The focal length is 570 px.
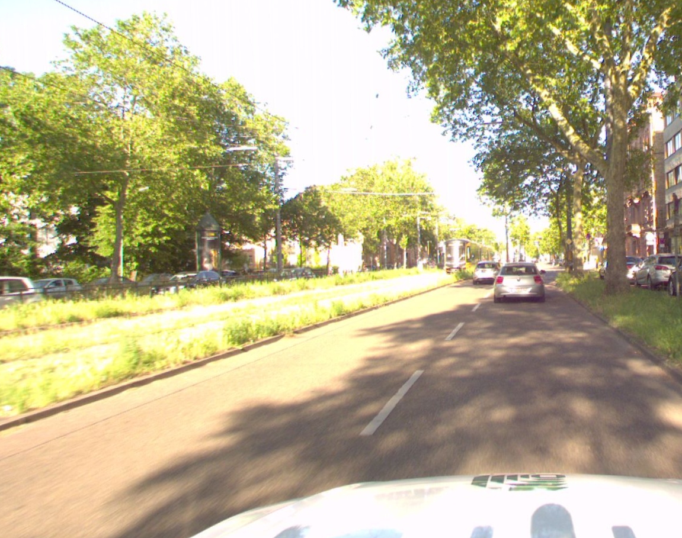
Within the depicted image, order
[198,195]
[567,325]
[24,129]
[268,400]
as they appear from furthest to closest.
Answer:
[198,195] > [24,129] > [567,325] > [268,400]

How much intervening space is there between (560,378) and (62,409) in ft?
18.1

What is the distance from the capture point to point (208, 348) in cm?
1030

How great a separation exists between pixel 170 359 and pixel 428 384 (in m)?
4.05

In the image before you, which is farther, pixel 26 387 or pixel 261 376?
pixel 261 376

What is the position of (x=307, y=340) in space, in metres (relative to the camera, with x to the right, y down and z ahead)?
(-0.53, 1.39, 12.02)

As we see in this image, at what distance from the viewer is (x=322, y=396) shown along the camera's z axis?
6.89 meters

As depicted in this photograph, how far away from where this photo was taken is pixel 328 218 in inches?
2640

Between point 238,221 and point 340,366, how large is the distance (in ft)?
144

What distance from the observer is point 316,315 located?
14868 mm

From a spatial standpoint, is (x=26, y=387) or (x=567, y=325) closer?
(x=26, y=387)

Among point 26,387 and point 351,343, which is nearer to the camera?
point 26,387

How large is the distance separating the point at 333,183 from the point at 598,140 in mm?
44424

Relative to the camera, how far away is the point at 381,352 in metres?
9.92

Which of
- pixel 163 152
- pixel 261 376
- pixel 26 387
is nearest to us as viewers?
pixel 26 387

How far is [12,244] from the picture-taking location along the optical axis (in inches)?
2258

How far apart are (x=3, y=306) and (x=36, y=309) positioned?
219 cm

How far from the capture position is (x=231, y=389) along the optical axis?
7708 mm

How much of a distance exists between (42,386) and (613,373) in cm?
662

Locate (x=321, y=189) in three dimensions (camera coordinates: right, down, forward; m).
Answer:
(-1.65, -9.33, 72.02)

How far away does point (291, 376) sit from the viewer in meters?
8.37

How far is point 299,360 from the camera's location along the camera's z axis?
9663mm

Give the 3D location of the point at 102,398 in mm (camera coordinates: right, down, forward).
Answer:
(-2557, 1459, 7723)
